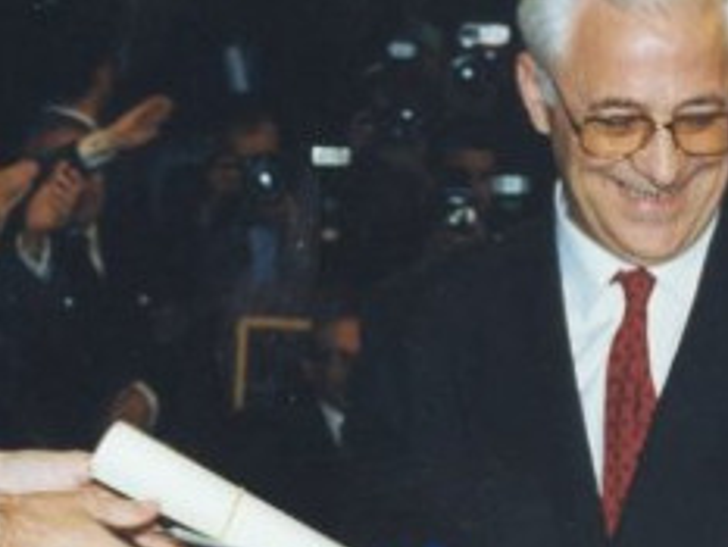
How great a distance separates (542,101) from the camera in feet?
8.12

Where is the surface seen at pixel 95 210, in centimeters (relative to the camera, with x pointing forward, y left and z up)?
(553, 63, 15)

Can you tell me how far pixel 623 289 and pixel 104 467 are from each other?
70cm

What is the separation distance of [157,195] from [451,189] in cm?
82

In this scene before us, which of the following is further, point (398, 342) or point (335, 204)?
point (335, 204)

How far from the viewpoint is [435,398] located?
2.36 meters

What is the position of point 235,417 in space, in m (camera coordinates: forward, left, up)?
(5.37, 0.29, -0.33)

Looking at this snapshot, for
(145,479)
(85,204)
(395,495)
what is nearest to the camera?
(145,479)

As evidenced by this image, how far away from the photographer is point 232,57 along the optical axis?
640 centimetres

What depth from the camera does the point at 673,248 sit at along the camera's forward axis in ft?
7.80

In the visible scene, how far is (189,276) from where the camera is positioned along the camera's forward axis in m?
5.69

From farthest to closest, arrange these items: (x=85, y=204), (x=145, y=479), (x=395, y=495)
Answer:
(x=85, y=204)
(x=395, y=495)
(x=145, y=479)

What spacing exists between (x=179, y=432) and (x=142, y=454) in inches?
136

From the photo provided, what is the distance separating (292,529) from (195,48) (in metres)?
4.65

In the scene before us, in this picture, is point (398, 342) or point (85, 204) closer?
point (398, 342)

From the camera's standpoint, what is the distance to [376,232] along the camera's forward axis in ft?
19.8

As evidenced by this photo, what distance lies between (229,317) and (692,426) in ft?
11.2

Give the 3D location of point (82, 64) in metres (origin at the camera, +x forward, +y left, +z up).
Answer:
(6.20, 0.75, 0.55)

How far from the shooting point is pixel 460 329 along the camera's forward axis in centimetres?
237

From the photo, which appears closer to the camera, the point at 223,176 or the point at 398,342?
the point at 398,342

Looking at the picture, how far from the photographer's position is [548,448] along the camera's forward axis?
91.2 inches

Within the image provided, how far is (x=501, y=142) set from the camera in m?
6.49

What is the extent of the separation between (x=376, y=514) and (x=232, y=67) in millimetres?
4146
